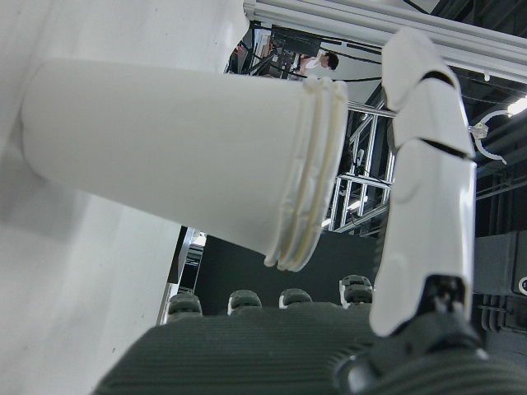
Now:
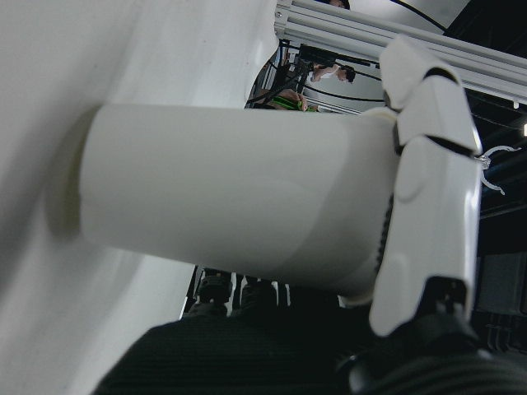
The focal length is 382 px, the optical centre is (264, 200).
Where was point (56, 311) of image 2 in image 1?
[1, 262]
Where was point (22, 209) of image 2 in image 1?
out of view
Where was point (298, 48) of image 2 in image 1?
[270, 29]
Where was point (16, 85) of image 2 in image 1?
out of view
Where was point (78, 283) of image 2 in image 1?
[25, 238]
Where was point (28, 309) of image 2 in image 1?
out of view
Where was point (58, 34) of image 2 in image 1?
out of view
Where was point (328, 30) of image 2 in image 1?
[298, 10]
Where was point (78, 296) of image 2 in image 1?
[27, 252]
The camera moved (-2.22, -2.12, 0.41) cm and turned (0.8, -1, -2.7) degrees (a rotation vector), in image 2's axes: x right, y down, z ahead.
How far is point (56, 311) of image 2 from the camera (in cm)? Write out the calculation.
In image 1: (1, 262)
Lens distortion: small
Corrected for the turn = (1, 262) rotated by (-0.8, 1, 2.7) degrees = (7, 255)
Disparity in y = 255 - 311 = -56 px
Pixels from centre = 255 - 200 = 55 px
Depth = (focal length · move down - pixels from centre · move ahead) / disparity = (382 · (-2.12) - 55 · 0.41) / (-56) = (-809.84 - 22.55) / (-56) = -832.39 / (-56) = 14.9 cm
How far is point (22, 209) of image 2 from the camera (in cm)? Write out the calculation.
In image 1: out of view, so can't triangulate
Estimated depth ≈ 11.0 cm
